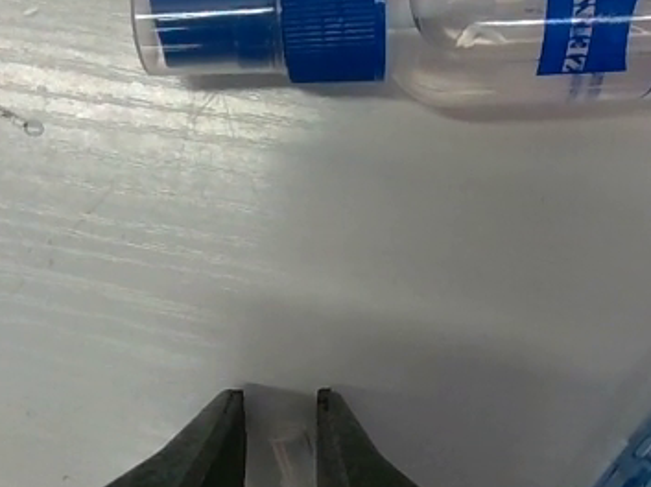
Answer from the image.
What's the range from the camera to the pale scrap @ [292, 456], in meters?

0.148 meters

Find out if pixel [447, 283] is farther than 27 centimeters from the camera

No

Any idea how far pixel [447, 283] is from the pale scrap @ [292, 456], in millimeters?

48 millimeters

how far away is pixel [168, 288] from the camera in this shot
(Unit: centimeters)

14.5 centimeters

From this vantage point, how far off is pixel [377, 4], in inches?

4.5 inches

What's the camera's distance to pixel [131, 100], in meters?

0.142 meters

